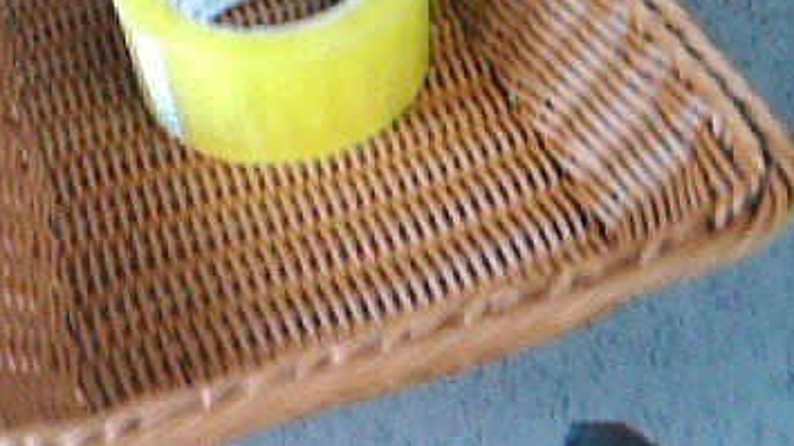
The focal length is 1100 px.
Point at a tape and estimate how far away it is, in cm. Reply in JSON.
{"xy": [272, 95], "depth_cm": 35.1}
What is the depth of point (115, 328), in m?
0.341
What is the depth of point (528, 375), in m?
0.331
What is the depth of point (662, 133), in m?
0.325
